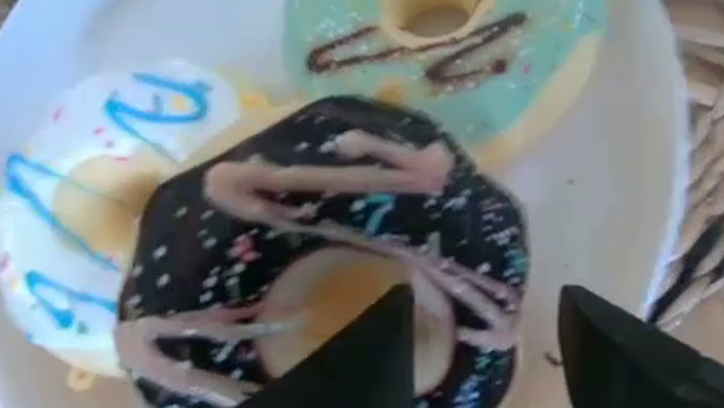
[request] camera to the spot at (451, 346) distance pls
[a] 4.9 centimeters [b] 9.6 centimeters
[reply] b
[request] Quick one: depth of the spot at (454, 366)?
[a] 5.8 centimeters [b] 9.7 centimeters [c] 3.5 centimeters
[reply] b
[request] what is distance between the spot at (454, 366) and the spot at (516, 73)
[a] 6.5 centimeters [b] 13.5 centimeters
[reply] a
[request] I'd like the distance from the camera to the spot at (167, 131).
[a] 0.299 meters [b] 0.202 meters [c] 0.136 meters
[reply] c
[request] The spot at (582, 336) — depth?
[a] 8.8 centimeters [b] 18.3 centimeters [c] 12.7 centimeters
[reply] a
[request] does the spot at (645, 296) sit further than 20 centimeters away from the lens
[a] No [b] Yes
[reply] a
